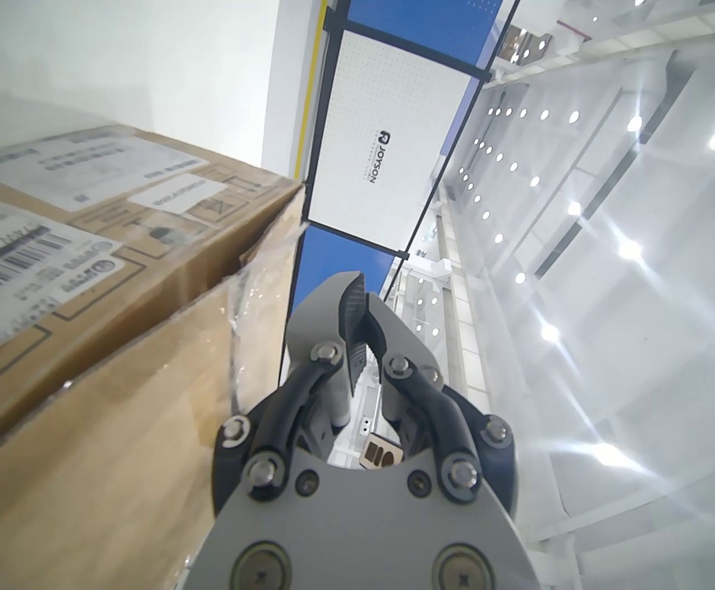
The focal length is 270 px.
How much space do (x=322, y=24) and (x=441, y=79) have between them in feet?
2.881

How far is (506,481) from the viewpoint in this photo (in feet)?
0.199

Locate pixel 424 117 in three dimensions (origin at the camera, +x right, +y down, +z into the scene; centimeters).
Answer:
(43.0, -130.4, 192.7)

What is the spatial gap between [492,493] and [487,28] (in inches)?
96.44

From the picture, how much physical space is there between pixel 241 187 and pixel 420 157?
2.212 m

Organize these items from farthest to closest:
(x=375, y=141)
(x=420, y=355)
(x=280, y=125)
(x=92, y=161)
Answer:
(x=375, y=141), (x=280, y=125), (x=92, y=161), (x=420, y=355)

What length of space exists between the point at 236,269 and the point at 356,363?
99 mm

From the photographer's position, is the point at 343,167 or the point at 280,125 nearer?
the point at 280,125

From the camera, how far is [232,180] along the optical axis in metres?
0.181

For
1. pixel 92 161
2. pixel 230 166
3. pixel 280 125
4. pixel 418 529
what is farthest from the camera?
pixel 280 125

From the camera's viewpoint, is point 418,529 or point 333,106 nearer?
point 418,529

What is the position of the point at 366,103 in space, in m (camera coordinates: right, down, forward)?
(0.003, -1.425, 1.940)

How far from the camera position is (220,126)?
12.63 inches

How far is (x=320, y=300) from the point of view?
109 mm

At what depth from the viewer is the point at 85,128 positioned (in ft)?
0.594

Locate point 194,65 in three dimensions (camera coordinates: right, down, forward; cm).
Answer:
(-17.2, -23.1, 25.0)

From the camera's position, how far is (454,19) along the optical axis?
62.27 inches

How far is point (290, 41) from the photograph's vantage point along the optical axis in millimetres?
1432

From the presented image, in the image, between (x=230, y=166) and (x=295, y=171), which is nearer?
(x=230, y=166)

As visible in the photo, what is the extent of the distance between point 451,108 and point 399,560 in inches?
93.17

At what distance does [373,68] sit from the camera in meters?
1.813

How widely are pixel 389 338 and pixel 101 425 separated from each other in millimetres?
99

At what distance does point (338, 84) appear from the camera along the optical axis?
6.262ft
